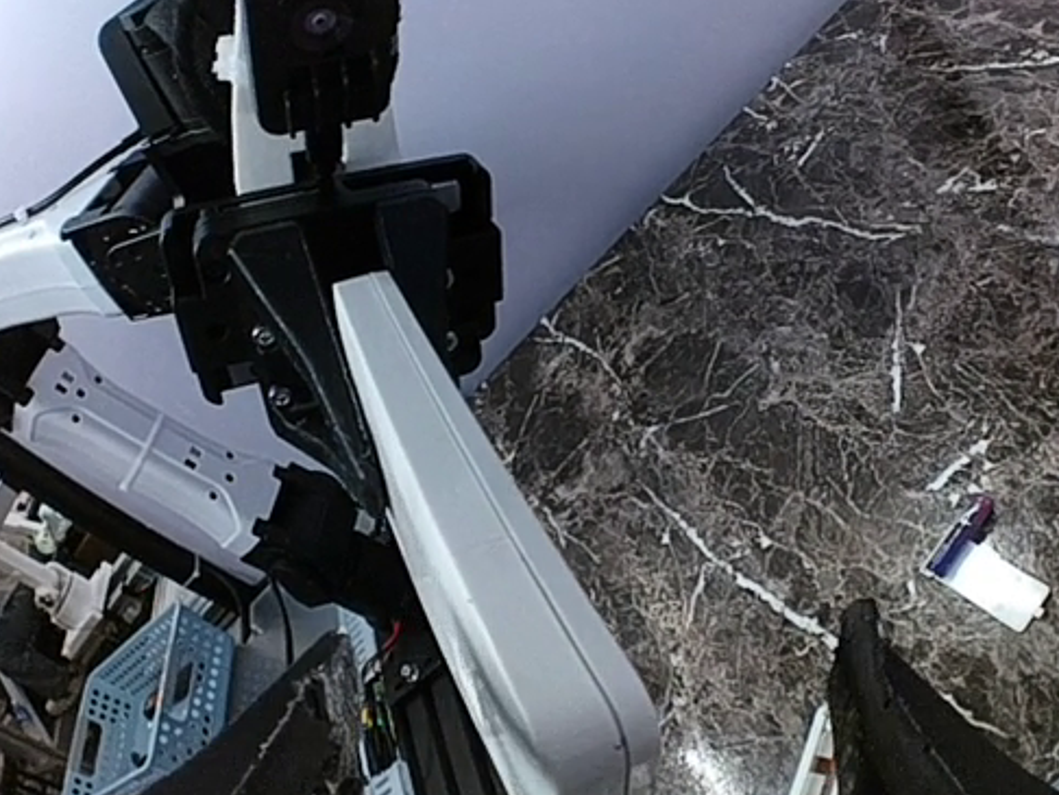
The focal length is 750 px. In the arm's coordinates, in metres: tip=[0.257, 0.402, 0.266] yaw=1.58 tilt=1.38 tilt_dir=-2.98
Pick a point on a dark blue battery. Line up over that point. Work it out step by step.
Dark blue battery: pixel (964, 534)
Going straight down, the gripper lands at: (594, 672)
Error right in the picture ≈ 0.026 m
Error up in the picture ≈ 0.125 m
Picture right, in the arm's axes = (cos(yaw), sin(yaw)) = (cos(1.58), sin(1.58)) = (-0.009, 1.000)
Picture up, in the arm's axes = (-sin(yaw), cos(yaw)) = (-1.000, -0.009)
Move = error right * picture right + error up * picture up = 0.026 * (-0.009, 1.000) + 0.125 * (-1.000, -0.009) = (-0.125, 0.025) m
Goal = tip + move = (0.257, 0.402) + (-0.125, 0.025) = (0.132, 0.427) m
Length of the move = sqrt((-0.125)^2 + 0.025^2) = 0.127 m
Lined up already (within 0.02 m)? 0.127 >= 0.02, so no
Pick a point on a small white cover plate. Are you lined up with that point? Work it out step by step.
Small white cover plate: pixel (999, 582)
Going straight down, the gripper lands at: (594, 672)
Error right in the picture ≈ 0.033 m
Error up in the picture ≈ 0.098 m
Picture right, in the arm's axes = (cos(yaw), sin(yaw)) = (cos(1.58), sin(1.58)) = (-0.009, 1.000)
Picture up, in the arm's axes = (-sin(yaw), cos(yaw)) = (-1.000, -0.009)
Move = error right * picture right + error up * picture up = 0.033 * (-0.009, 1.000) + 0.098 * (-1.000, -0.009) = (-0.098, 0.032) m
Goal = tip + move = (0.257, 0.402) + (-0.098, 0.032) = (0.159, 0.434) m
Length of the move = sqrt((-0.098)^2 + 0.032^2) = 0.103 m
Lined up (within 0.02 m)? 0.103 >= 0.02, so no
